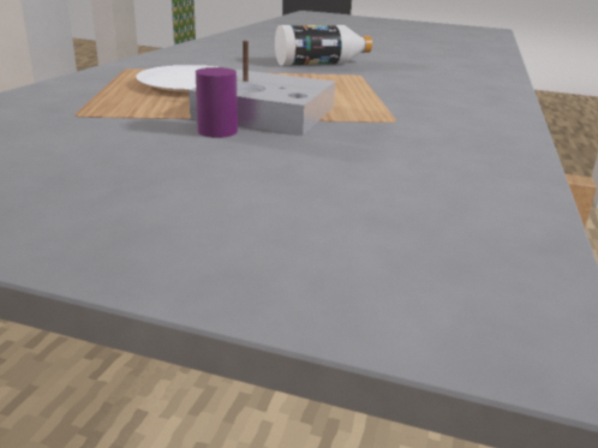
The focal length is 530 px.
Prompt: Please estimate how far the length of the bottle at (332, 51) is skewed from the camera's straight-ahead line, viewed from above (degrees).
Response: 70°

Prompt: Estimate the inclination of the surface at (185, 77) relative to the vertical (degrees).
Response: 88°

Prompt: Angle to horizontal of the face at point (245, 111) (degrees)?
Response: 90°

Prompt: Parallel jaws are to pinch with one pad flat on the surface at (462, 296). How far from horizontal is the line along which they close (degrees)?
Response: 90°

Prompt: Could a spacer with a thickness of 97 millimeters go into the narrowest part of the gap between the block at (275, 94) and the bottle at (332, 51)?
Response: Yes

